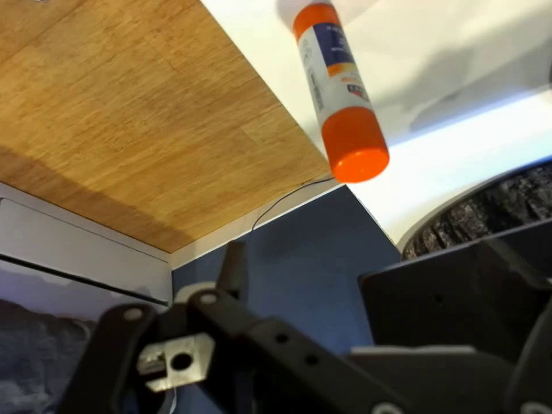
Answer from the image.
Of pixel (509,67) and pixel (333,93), pixel (333,93) is higher.
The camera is 213 millimetres above the table.
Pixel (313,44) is 30 millimetres above the table.
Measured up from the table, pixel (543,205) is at 48 millimetres.
